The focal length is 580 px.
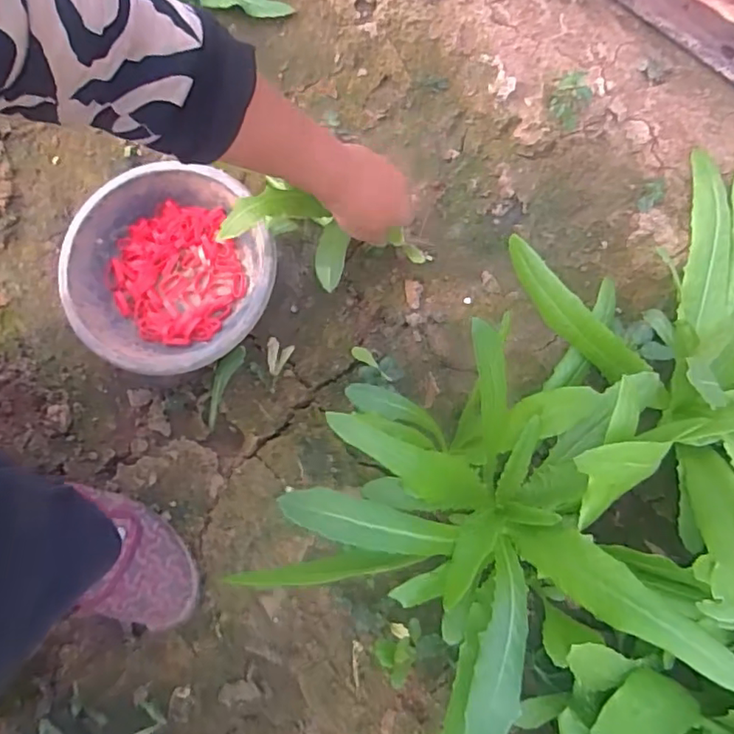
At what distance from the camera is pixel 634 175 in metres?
0.596

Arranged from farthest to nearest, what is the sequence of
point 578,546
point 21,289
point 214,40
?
1. point 21,289
2. point 578,546
3. point 214,40

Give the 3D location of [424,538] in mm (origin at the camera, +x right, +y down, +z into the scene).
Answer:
(44, 132, 467)

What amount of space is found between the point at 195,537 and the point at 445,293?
34.6 cm

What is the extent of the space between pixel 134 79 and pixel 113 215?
1.035 ft

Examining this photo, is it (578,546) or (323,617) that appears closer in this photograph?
(578,546)

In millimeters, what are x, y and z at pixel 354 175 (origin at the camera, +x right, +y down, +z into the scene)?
(-10, -152, 446)

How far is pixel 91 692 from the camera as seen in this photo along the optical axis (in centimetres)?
53.7

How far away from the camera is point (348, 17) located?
65.9cm

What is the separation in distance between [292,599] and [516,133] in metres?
0.522

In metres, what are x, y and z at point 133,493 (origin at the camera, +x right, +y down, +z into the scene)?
(-0.226, 0.119, 0.564)

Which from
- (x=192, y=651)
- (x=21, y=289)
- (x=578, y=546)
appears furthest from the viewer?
(x=21, y=289)

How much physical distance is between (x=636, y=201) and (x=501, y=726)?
0.487 metres

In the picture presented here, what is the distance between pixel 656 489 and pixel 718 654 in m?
0.224

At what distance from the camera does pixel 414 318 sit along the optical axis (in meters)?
0.609

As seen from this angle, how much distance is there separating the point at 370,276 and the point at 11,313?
1.278 feet

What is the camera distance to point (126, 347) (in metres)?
0.561

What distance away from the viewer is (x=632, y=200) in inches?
23.49

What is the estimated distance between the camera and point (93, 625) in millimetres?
554

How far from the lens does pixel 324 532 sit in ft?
1.417

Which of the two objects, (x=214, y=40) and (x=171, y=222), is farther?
(x=171, y=222)

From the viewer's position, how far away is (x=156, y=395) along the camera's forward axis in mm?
599
